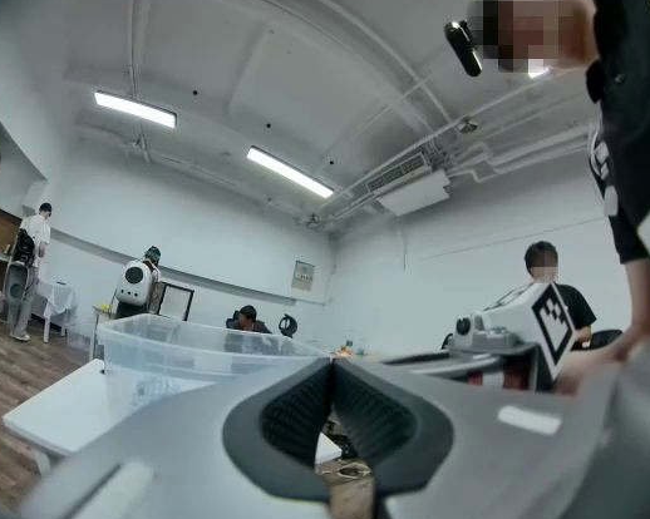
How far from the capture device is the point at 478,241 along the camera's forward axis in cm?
192.3

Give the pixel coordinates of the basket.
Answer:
(167, 346)

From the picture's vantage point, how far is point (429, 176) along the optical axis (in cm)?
194.6

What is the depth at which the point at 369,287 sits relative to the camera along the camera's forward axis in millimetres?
3130

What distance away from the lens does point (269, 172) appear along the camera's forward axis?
9.726ft

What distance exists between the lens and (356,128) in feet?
7.01

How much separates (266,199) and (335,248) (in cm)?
190.2

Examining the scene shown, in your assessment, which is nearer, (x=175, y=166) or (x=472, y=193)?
(x=472, y=193)

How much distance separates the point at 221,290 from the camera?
9.614ft

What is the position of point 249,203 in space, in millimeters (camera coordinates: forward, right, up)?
(3366, -1431, 1060)

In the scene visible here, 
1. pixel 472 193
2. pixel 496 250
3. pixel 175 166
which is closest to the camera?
pixel 496 250

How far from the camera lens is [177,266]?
2547 mm

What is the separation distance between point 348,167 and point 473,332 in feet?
10.05

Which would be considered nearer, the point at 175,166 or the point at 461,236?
the point at 461,236

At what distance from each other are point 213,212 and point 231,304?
5.300 feet

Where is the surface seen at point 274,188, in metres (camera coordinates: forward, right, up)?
(3.192, -0.901, 1.262)

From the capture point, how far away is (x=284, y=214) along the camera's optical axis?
12.311 ft

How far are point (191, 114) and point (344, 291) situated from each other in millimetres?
3671
